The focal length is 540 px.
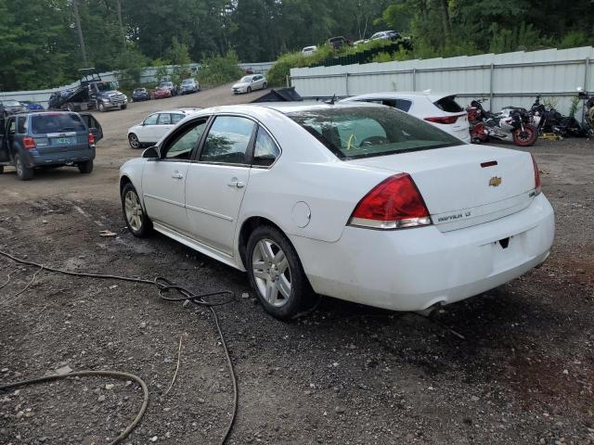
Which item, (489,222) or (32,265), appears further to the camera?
(32,265)

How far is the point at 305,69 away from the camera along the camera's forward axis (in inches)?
919

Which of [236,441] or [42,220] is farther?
[42,220]

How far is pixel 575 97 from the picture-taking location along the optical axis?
14016 mm

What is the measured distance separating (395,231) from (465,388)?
38.1 inches

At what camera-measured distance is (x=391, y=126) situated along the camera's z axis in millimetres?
4254

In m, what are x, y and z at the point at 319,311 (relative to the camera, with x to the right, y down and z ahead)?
(0.17, 0.68, 4.14)

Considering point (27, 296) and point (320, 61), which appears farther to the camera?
point (320, 61)

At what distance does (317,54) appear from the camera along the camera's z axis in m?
38.0

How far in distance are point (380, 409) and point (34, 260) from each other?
4.47 m

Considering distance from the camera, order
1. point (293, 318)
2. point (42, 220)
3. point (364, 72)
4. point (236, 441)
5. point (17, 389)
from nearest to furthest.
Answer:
point (236, 441)
point (17, 389)
point (293, 318)
point (42, 220)
point (364, 72)

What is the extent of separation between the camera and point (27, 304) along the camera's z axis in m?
4.60

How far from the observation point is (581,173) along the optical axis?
30.5ft

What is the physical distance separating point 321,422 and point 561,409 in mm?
1249

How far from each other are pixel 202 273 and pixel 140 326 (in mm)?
1147

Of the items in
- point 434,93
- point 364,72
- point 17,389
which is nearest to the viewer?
point 17,389

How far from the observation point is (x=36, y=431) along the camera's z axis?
2877 mm

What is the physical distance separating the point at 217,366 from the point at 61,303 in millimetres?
1885

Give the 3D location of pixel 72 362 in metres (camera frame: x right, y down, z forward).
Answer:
(-1.48, 0.92, 3.58)

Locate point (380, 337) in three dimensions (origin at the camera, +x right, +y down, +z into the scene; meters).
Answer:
(0.57, 0.79, 3.69)

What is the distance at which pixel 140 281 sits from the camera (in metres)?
4.95

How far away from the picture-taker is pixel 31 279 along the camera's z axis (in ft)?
17.2

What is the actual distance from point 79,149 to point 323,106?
960cm
